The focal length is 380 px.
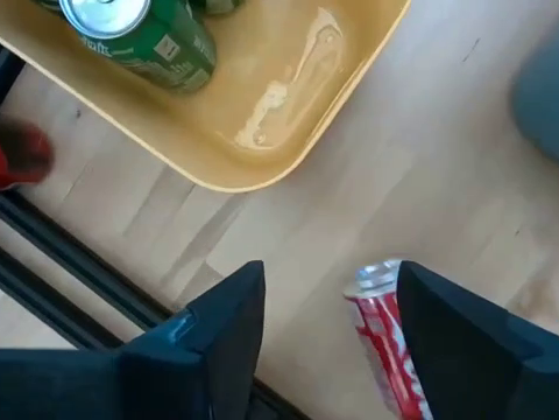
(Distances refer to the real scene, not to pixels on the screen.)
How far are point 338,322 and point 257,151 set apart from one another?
0.556 feet

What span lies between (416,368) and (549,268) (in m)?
0.304

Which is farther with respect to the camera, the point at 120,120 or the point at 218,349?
the point at 120,120

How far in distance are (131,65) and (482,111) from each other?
0.902 ft

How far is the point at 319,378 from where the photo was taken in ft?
1.139

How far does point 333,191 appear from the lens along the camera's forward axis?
1.087 ft

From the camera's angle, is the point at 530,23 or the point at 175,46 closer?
the point at 175,46

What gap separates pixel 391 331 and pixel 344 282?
78mm

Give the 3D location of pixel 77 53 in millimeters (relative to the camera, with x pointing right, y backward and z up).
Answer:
(-164, -306, 127)

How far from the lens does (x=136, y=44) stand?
0.217 m

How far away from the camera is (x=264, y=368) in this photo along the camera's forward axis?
1.153ft

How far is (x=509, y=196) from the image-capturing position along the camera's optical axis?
0.316m

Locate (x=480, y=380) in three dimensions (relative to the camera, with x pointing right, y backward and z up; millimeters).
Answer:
(34, -63, -29)

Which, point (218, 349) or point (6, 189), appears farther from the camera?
point (6, 189)

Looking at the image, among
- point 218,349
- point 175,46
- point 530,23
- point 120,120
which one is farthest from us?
point 530,23

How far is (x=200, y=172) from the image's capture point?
219mm

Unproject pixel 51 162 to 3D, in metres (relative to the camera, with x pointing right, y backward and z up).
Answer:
(-0.211, -0.350, 0.044)

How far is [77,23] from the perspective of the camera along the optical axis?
20.6 cm

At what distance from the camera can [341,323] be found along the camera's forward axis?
34.0 centimetres

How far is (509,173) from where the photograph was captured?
0.314 m

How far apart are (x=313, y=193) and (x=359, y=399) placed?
0.196 metres

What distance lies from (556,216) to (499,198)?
5.0 cm

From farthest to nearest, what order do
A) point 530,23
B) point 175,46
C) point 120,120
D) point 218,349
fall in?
point 530,23 → point 175,46 → point 120,120 → point 218,349
